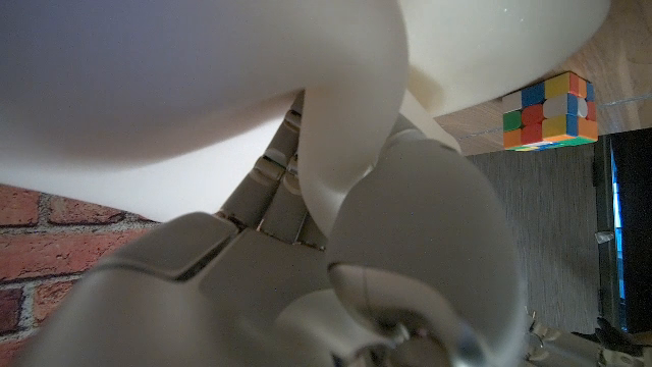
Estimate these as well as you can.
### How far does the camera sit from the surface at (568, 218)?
It's 136.9 cm away.

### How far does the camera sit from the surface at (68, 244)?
It's 35.3 cm away.

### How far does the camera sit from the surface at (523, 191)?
It's 151.3 cm away.

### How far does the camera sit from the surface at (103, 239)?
It's 37.6 cm away.

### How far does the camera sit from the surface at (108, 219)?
It's 37.8 cm away.

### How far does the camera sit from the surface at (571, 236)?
It's 135.9 cm away.

